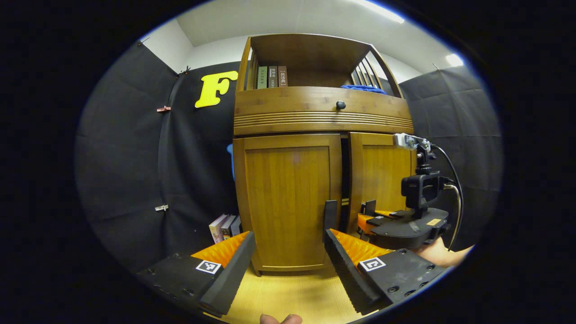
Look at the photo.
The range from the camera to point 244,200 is 36 cm.
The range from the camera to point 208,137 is 77 cm.
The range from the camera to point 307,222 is 37 cm.
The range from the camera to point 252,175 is 37 cm.
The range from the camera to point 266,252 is 38 cm.
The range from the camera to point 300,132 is 36 cm.
